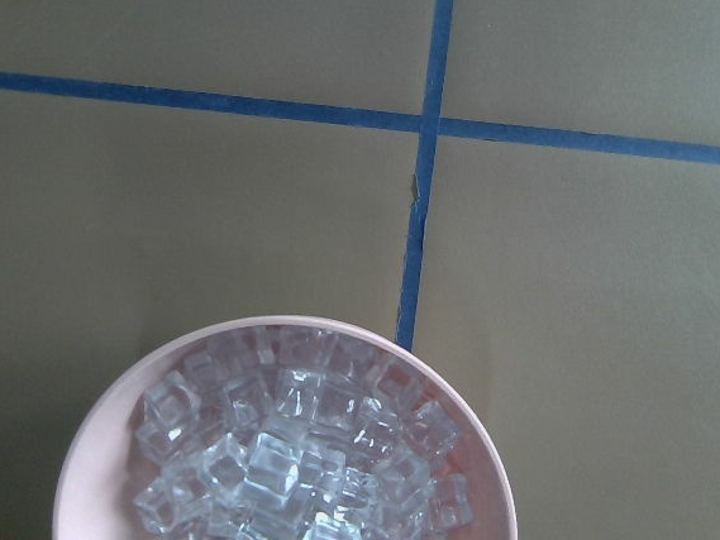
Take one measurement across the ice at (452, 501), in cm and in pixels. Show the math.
Real size ≈ 1.9 cm
Edges: (429, 505), (467, 499)
Apparent size = √((467 - 429)² + (505 - 499)²) = 38 px
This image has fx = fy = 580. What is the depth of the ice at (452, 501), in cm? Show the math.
Depth = focal length × real size / apparent size = 580 × 1.9 / 38 = 29.0 cm
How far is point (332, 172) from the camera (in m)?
0.337
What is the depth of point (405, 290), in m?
0.341
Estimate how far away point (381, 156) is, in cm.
33.6
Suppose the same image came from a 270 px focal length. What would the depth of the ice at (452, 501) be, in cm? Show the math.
Depth = focal length × real size / apparent size = 270 × 1.9 / 38 = 13.5 cm
